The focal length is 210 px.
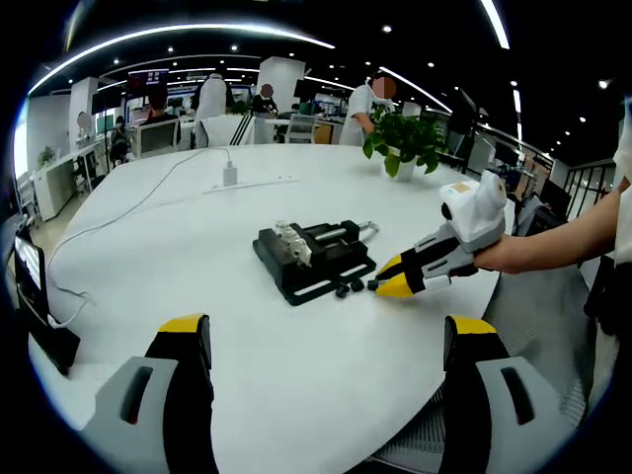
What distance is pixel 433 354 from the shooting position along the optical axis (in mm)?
189

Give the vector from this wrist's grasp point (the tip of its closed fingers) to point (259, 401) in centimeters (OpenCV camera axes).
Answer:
(-6.0, 9.3, 1.5)

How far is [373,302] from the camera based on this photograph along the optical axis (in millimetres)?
255

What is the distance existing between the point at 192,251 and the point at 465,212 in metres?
0.370

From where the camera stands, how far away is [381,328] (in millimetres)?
220

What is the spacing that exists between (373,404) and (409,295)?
0.140 metres

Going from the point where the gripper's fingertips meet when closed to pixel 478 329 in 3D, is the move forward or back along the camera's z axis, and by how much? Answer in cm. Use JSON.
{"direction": "back", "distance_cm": 4.1}

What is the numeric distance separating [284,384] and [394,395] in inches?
4.20

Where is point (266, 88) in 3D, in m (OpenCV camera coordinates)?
(-1.110, -2.730, 3.266)

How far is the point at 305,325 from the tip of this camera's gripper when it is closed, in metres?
0.112

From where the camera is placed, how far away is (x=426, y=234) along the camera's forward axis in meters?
0.435

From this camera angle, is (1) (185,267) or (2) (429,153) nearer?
(1) (185,267)

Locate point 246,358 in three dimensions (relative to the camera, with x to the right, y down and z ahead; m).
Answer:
(-0.075, 0.127, 0.165)

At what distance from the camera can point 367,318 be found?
0.232m

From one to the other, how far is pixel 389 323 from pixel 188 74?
259.78 inches

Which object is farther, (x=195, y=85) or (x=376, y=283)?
(x=195, y=85)

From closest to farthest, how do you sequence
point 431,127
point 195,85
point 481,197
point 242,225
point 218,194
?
point 481,197
point 242,225
point 218,194
point 431,127
point 195,85

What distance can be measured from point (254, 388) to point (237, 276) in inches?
5.92

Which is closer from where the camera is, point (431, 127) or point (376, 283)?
point (376, 283)

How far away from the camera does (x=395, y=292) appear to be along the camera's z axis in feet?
0.799

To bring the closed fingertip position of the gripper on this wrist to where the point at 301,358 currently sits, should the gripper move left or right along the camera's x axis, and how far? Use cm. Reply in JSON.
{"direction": "left", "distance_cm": 2.5}

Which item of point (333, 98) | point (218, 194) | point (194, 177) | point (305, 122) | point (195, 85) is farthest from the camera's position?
point (333, 98)

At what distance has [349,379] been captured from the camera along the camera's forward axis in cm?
16.3

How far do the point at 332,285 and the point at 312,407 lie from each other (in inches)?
6.15

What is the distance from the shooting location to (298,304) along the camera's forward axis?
235 millimetres

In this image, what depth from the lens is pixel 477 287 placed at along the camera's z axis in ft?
0.967

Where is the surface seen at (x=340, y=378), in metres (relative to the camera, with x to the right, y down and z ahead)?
(0.016, 0.144, 0.163)
